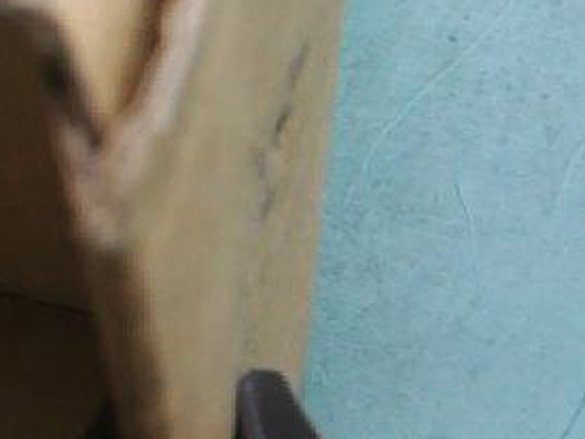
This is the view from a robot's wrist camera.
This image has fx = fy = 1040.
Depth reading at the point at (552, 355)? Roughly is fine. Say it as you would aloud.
Twenty-five centimetres.
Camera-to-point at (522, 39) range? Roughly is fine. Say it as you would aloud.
Thirty-one centimetres.
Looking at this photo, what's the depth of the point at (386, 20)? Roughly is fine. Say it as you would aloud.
Thirty-one centimetres.
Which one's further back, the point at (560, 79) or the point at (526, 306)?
The point at (560, 79).
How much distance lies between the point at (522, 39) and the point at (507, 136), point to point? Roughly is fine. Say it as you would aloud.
Four centimetres.
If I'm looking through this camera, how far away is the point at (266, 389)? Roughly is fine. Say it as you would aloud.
Eleven centimetres.
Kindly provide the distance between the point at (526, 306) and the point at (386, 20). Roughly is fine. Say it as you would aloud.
Ten centimetres.
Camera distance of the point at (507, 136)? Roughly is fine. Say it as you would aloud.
Twenty-nine centimetres.
